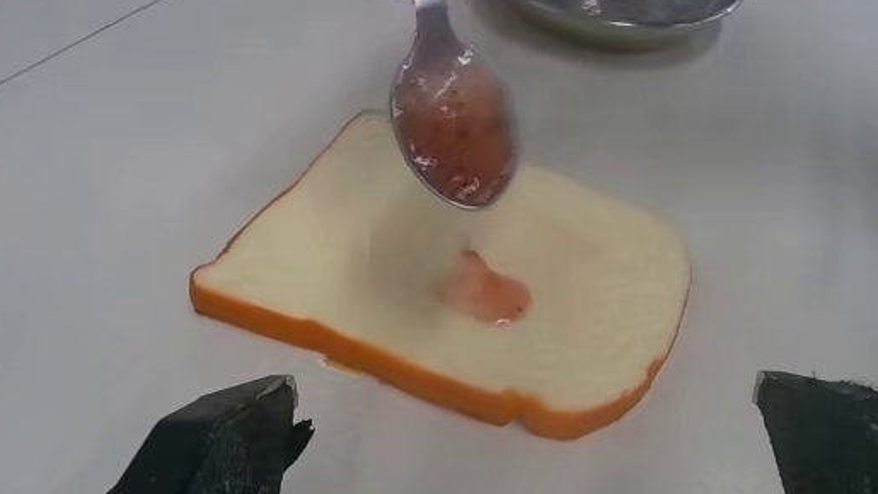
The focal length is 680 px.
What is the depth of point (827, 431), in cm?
8.2
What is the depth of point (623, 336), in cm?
20.3
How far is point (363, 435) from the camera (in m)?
0.187
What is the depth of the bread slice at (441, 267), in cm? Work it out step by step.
Real size ≈ 13.9 cm
Opposite edges: (271, 202), (667, 355)
Apparent size = sqrt((667 - 271)^2 + (355 - 202)^2) = 425 px
Distance = focal length * real size / apparent size = 680 * 13.9 / 425 = 22.2 cm
